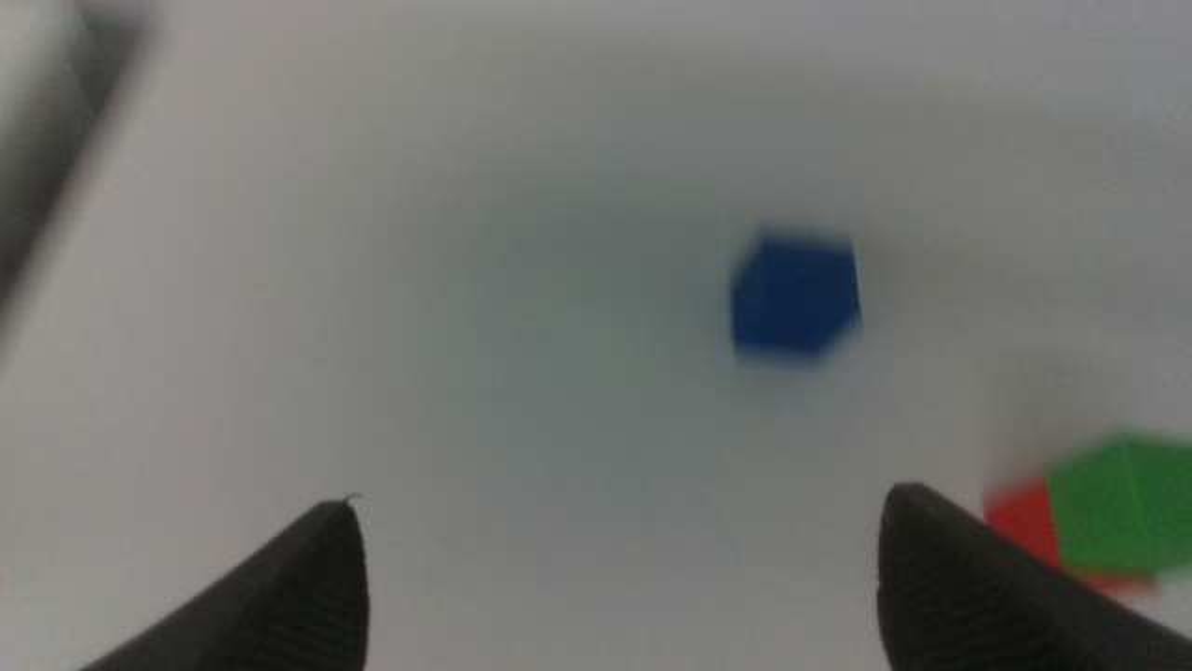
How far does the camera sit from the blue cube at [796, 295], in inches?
Roughly 16.9in
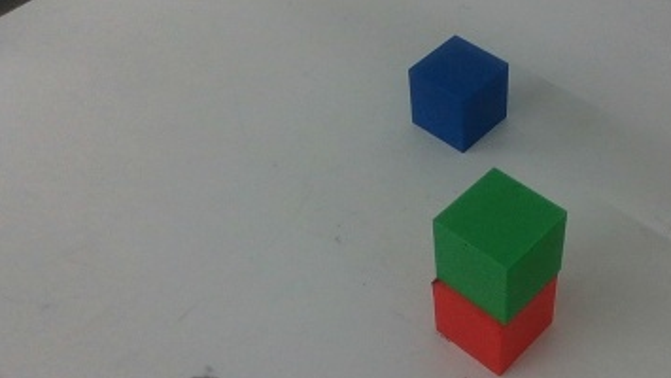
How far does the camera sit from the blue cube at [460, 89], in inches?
Roughly 22.3in
